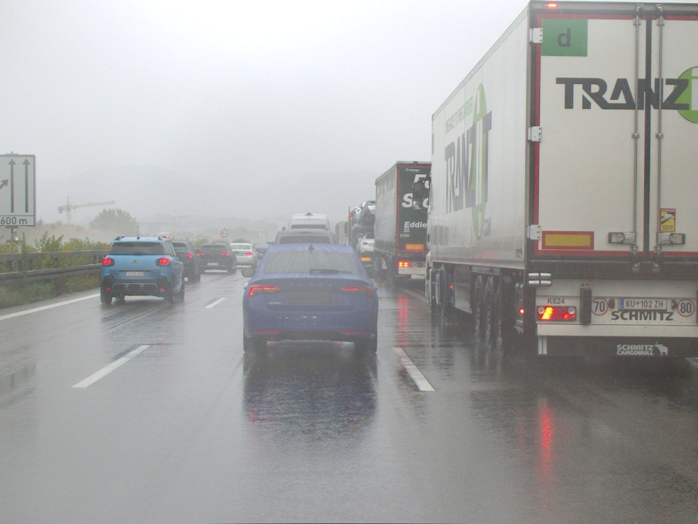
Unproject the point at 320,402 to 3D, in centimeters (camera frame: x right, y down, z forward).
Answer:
(-35, 172, 1844)

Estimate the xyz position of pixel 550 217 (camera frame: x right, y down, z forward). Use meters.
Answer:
(2.14, -0.47, 15.93)

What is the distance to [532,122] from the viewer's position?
52.3 feet

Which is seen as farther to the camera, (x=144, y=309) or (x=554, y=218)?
(x=144, y=309)

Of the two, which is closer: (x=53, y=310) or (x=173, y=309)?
(x=173, y=309)

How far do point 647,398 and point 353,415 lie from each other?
2318 cm

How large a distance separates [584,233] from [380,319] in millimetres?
3548

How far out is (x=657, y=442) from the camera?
4003 cm

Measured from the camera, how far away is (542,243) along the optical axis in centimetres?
1593

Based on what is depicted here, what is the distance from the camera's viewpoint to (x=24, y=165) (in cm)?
4159

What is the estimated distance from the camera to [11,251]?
36737mm

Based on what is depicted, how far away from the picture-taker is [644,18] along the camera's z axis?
15.9 meters

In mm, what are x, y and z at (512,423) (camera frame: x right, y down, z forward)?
(1743, 1712, 15968)

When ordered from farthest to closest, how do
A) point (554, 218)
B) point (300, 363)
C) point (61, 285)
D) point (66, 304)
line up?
1. point (61, 285)
2. point (66, 304)
3. point (300, 363)
4. point (554, 218)

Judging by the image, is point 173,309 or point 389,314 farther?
point 173,309

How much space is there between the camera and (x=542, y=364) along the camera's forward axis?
15.9 meters

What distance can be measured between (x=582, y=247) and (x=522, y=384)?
5.15ft

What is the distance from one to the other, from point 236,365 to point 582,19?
19.7ft

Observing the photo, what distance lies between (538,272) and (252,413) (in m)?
4.39

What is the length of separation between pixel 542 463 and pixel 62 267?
27.8 meters

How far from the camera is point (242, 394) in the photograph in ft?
60.3

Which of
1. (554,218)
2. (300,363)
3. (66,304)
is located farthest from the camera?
(66,304)

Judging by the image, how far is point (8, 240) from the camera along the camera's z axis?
3464 centimetres
